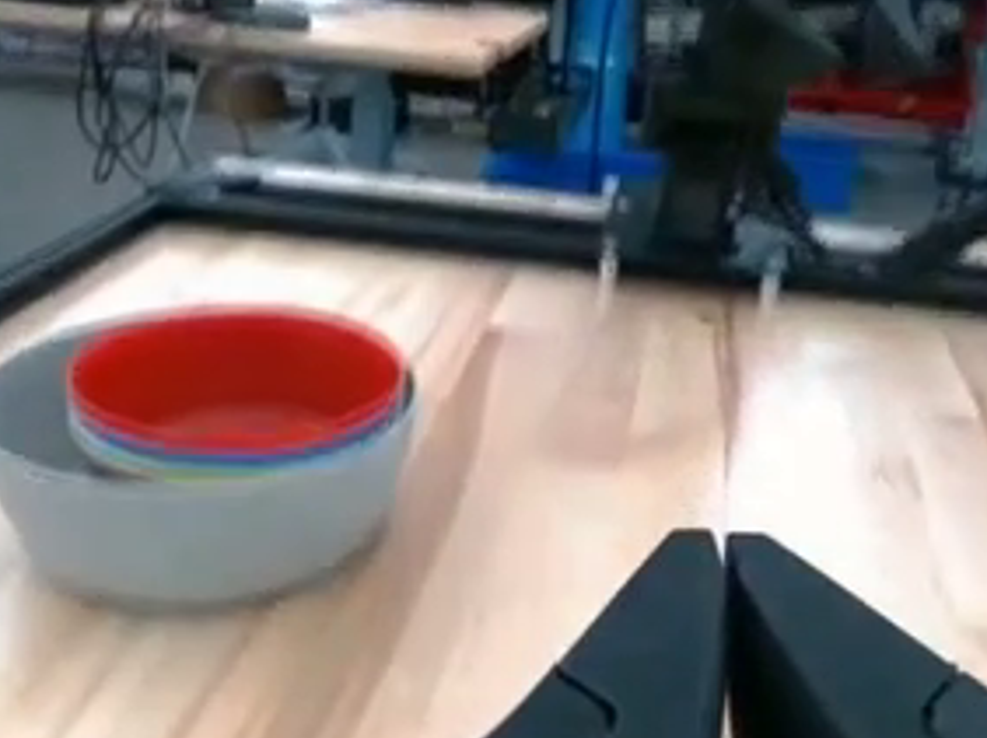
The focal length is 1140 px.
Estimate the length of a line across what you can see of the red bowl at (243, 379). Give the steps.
Physical size ~ 11.6 cm
Edge pixels: (71, 382), (400, 382)
Apparent size = 400 - 71 = 329 px
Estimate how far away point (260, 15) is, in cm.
208.4
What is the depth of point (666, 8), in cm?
57.1
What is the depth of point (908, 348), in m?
0.69
